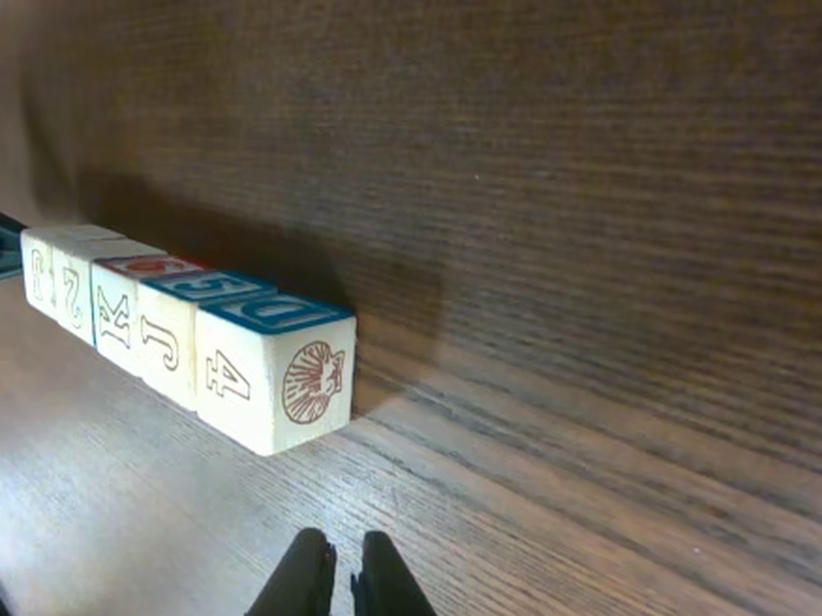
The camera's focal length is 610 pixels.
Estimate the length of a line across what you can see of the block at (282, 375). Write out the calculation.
Physical size ≈ 3.9 cm
Endpoints: (197, 375), (351, 375)
Size in the image = 351 - 197 = 154 px
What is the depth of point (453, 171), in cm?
12.9
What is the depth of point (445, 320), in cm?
13.7
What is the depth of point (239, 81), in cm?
17.2
